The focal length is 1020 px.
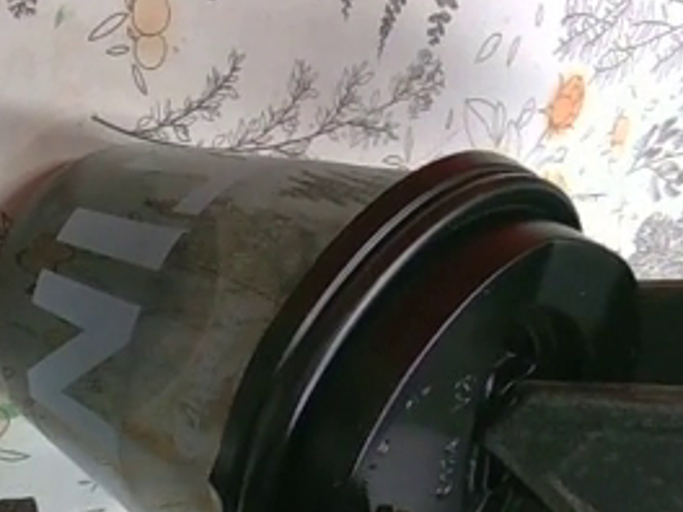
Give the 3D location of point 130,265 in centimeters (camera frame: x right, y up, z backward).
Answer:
(-3.5, -0.1, -16.6)

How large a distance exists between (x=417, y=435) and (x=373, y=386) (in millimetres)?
15

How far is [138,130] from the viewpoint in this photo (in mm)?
223

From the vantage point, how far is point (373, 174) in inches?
6.43

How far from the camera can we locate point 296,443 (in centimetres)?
13.5

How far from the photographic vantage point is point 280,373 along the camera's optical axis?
0.134 meters

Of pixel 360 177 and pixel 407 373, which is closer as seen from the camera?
pixel 407 373

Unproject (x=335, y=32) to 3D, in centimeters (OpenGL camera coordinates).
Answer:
(-0.2, 5.5, -26.4)

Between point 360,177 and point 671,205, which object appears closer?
point 360,177

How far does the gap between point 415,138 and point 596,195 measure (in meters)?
0.120

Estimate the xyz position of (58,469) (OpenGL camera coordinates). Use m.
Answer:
(-0.066, -0.050, -0.229)

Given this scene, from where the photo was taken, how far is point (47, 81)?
20.2 centimetres

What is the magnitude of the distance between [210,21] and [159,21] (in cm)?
1.5

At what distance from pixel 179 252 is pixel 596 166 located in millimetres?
260

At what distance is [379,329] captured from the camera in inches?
5.45

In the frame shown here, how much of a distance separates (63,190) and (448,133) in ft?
0.479

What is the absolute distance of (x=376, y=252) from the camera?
0.140 m

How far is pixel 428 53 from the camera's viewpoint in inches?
11.58

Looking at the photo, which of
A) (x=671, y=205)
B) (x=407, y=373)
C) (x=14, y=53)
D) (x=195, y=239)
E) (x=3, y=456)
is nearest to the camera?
(x=407, y=373)

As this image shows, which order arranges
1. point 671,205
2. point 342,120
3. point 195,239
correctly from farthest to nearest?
point 671,205 > point 342,120 > point 195,239

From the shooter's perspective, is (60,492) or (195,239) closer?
(195,239)

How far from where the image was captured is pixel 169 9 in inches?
8.70

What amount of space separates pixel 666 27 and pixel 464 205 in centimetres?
27.9
